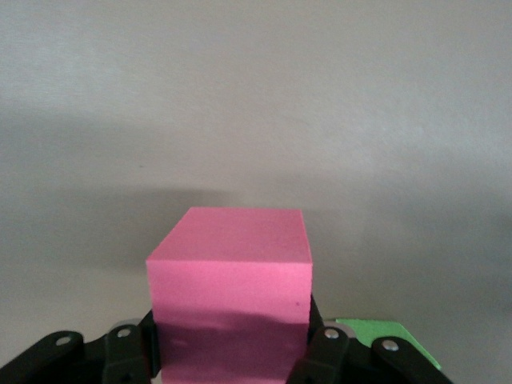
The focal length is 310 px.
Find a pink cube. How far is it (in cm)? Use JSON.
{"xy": [230, 272], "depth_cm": 10.6}
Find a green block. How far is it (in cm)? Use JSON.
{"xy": [369, 330], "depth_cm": 26.5}
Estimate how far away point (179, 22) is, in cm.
21.5
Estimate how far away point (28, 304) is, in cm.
24.7
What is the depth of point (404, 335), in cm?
27.0
